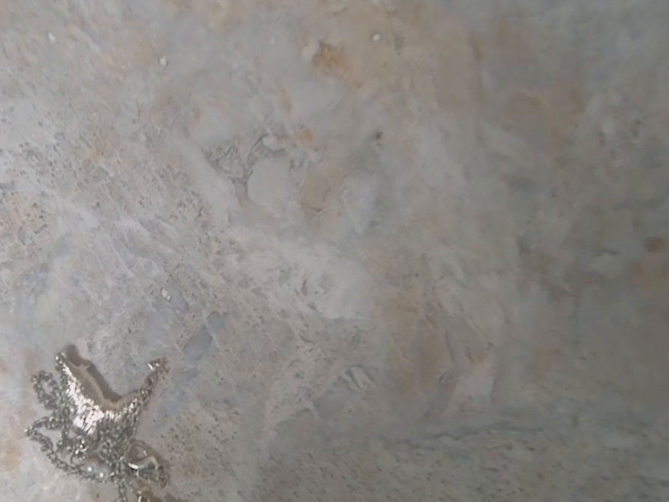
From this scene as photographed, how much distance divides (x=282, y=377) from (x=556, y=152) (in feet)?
0.29

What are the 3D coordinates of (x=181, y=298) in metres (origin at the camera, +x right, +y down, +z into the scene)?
(-0.039, 0.011, 0.123)

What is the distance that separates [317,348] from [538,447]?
0.06 meters

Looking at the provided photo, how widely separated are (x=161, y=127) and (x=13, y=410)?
0.08 m

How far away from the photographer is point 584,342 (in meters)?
0.15

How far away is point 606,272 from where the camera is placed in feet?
0.51

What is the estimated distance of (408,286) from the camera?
0.14 m

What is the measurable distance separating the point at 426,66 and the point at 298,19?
0.113 ft

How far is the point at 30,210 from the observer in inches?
4.44

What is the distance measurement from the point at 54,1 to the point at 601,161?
5.69 inches

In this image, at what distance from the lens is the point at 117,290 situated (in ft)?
0.39

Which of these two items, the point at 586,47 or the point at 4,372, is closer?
the point at 4,372

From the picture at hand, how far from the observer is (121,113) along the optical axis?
0.395ft

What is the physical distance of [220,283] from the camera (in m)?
0.13

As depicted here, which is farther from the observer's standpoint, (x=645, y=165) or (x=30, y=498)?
(x=645, y=165)

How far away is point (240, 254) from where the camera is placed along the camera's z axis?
0.13 m

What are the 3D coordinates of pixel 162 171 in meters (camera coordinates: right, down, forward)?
(-0.044, -0.019, 0.123)

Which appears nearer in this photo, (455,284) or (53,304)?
(53,304)

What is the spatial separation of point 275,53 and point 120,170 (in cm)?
4.8

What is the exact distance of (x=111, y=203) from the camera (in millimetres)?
119

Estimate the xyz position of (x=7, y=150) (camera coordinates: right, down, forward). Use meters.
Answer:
(-0.082, -0.025, 0.112)
